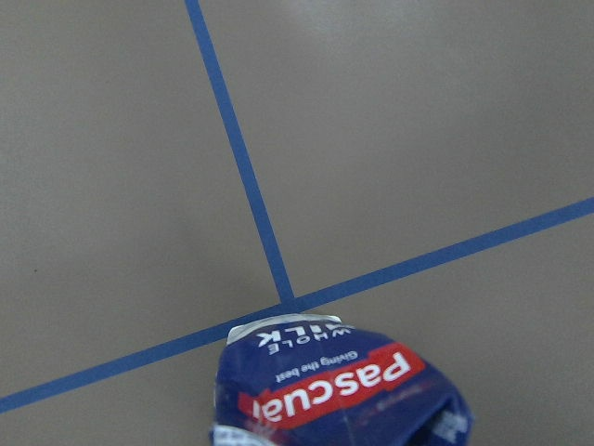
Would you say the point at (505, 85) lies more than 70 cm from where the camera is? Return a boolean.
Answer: false
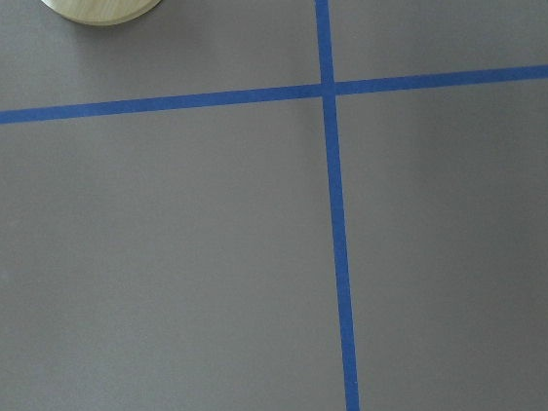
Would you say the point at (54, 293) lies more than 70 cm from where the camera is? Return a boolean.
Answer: false
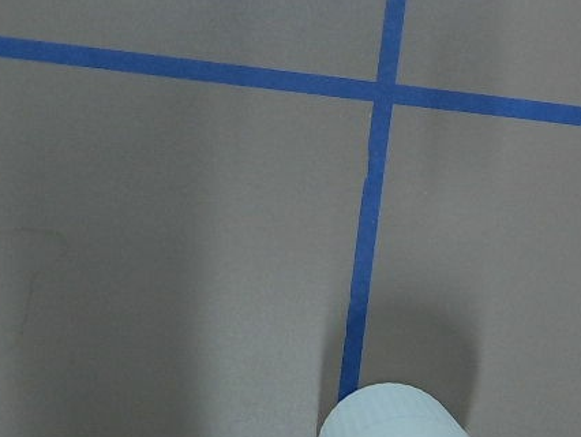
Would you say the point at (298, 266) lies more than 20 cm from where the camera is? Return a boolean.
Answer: true
